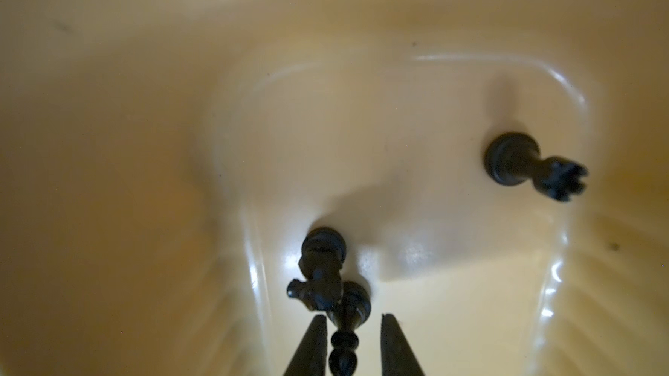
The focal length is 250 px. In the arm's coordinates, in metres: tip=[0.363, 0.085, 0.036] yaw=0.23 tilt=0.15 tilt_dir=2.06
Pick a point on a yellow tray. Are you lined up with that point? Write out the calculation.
Yellow tray: pixel (117, 121)
Spot straight below the gripper: (350, 327)
Offset right in the picture ≈ -0.049 m
Offset up in the picture ≈ 0.072 m
Picture right, in the arm's axes = (cos(yaw), sin(yaw)) = (cos(0.23), sin(0.23)) = (0.974, 0.228)
Picture up, in the arm's axes = (-sin(yaw), cos(yaw)) = (-0.228, 0.974)
Move = offset right × picture right + offset up × picture up = -0.049 × (0.974, 0.228) + 0.072 × (-0.228, 0.974) = (-0.064, 0.059) m
Target = tip + move = (0.363, 0.085) + (-0.064, 0.059) = (0.299, 0.144) m
Distance to move = √((-0.064)² + 0.059²) = 0.087 m
Lined up (within 0.02 m)? 0.087 ≥ 0.02, so no
